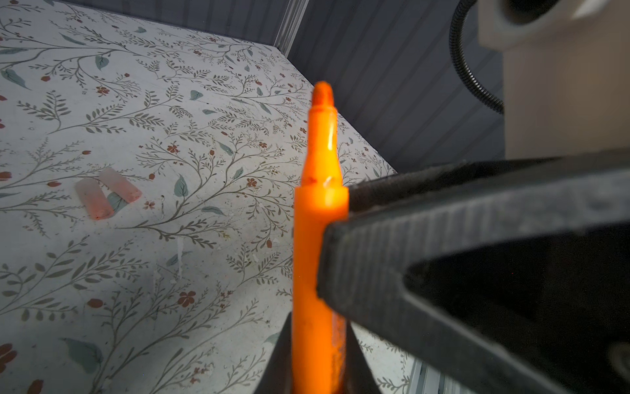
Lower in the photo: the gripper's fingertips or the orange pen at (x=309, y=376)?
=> the orange pen at (x=309, y=376)
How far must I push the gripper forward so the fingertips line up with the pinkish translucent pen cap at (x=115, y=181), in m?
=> 0.146 m
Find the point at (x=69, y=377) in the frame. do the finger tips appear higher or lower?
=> higher
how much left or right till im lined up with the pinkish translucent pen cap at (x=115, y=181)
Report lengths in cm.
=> 19.9 cm left
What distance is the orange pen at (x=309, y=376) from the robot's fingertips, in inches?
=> 1.5 in
